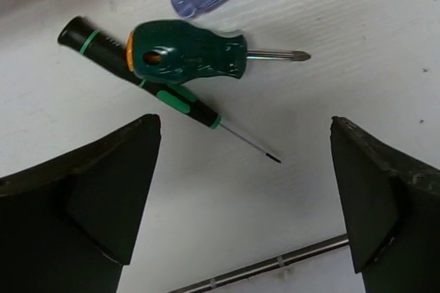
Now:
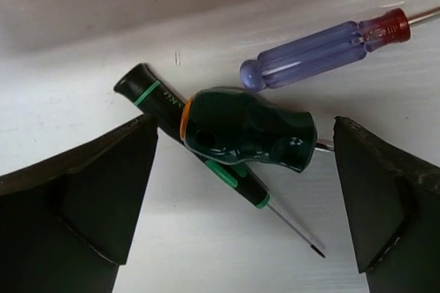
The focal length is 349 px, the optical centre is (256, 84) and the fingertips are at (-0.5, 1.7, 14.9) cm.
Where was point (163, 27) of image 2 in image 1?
out of view
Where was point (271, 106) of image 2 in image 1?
[204, 27]
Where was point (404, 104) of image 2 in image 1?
[313, 8]
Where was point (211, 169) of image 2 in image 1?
[162, 101]
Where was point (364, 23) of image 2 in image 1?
out of view
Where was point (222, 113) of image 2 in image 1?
[161, 35]
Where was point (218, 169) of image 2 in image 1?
[169, 98]
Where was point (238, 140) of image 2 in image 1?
[180, 55]
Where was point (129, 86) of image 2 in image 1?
[71, 36]
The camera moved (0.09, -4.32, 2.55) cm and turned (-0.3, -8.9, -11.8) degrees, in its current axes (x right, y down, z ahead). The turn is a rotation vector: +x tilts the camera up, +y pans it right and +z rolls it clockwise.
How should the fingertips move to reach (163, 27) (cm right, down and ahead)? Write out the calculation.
In image 1: out of view, so can't triangulate
Estimated depth ≈ 17.0 cm
Right of the camera = (x − centre x) × depth ÷ focal length = (163 − 256) × 17.0 ÷ 349 = -4.5 cm
Down from the camera = (y − centre y) × depth ÷ focal length = (27 − 84) × 17.0 ÷ 349 = -2.8 cm
Offset = (right, down, depth) − fingertips = (-4.5, -2.8, 17.0) − (-0.5, 1.7, 14.9) = (-4.0, -4.5, 2.1) cm
Between the fingers? no
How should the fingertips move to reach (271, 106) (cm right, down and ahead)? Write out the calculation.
In image 1: (204, 27)
Lens distortion: small
With the camera's turn undone = (204, 27) rotated by (0.3, 8.9, 11.8) degrees = (271, 22)
Disparity in y = 22 − 106 = -84 px
Pixels from centre = 22 − 84 = -62 px
Depth = (focal length × move down − pixels from centre × move ahead) ÷ disparity = (349 × (-4.32) − (-62) × 2.55) ÷ (-84) = (-1507.68 − (-158.1)) ÷ (-84) = -1349.58 ÷ (-84) = 16.1 cm
Right of the camera = (x − centre x) × depth ÷ focal length = (271 − 256) × 16.1 ÷ 349 = 0.7 cm
Down from the camera = (y − centre y) × depth ÷ focal length = (106 − 84) × 16.1 ÷ 349 = 1.0 cm
Offset = (right, down, depth) − fingertips = (0.7, 1.0, 16.1) − (-0.5, 1.7, 14.9) = (1.2, -0.7, 1.2) cm
Between the fingers? maybe
